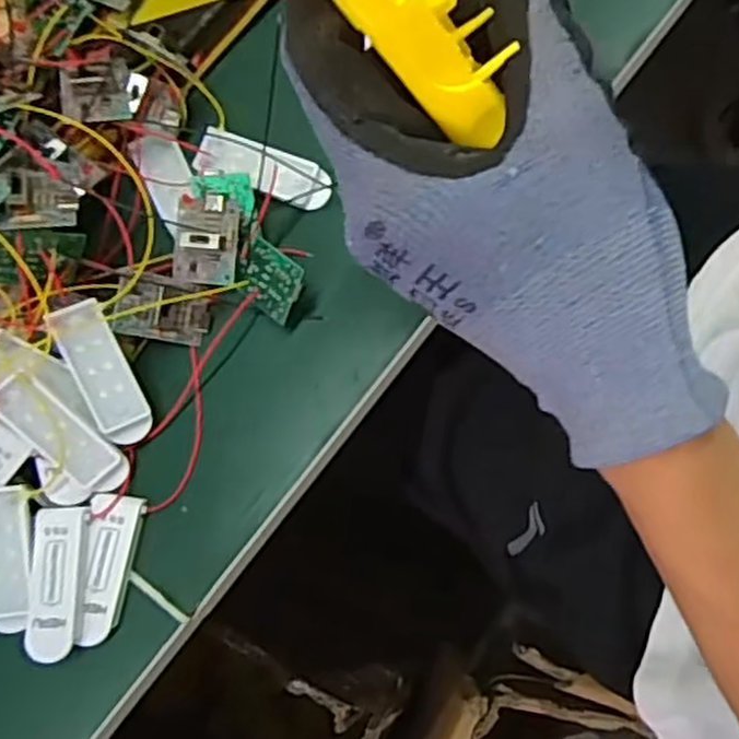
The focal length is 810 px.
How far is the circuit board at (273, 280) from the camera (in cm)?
33.5
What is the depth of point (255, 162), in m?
0.342
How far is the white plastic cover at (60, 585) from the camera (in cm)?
31.1
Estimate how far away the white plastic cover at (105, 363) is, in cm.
32.1
